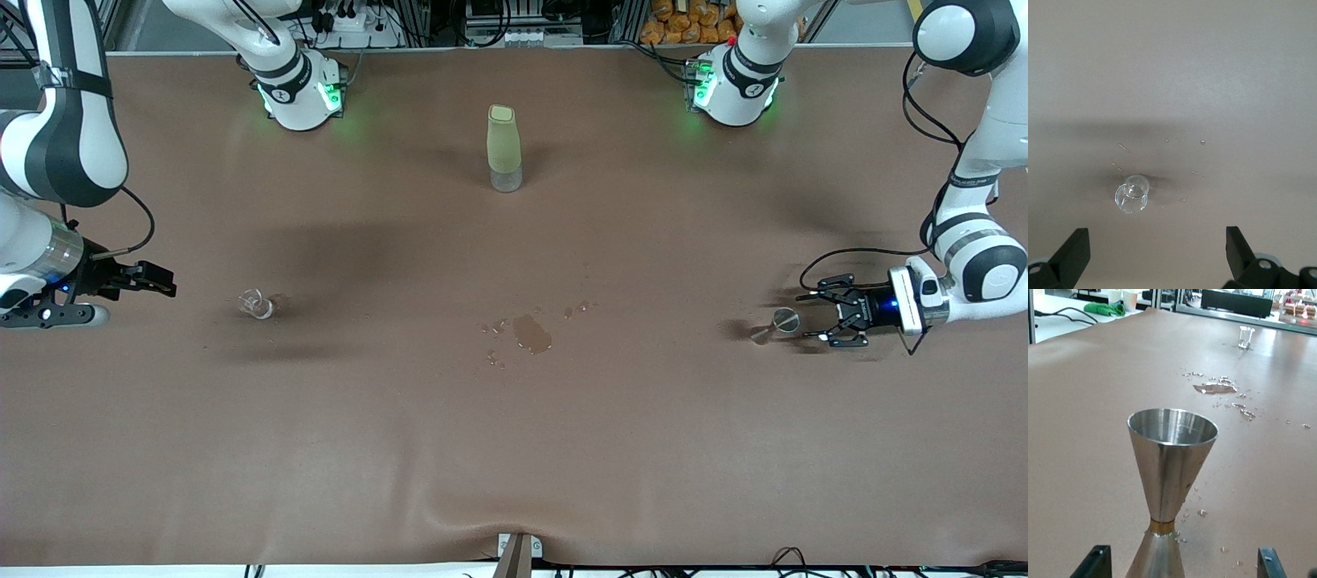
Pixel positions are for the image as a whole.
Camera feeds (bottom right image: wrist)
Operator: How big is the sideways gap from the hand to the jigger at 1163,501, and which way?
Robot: Roughly 12 millimetres to the left for the jigger at 1163,501.
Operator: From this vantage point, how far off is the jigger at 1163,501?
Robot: I'd say 181 millimetres.
